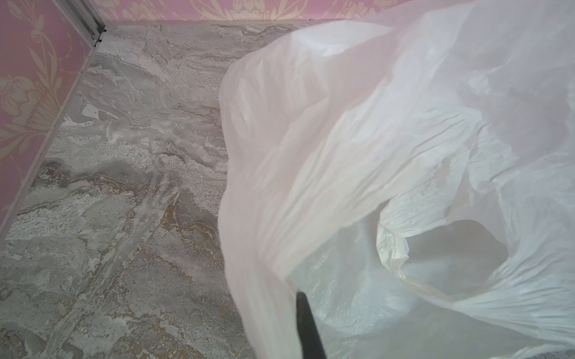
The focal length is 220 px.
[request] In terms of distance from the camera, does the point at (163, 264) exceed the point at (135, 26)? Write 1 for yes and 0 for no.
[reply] 0
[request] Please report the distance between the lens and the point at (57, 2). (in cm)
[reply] It's 41.2 cm away.
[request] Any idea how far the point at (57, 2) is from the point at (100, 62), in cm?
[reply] It comes to 13.8 cm.
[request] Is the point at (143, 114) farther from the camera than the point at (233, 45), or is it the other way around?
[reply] The point at (233, 45) is further away.
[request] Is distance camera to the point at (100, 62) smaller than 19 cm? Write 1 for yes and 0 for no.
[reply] 0
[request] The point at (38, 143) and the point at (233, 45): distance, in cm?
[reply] 35.9 cm or so.
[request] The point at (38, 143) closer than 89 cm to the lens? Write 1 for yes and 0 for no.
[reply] 1
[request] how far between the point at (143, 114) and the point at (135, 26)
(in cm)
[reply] Around 21.8 cm.
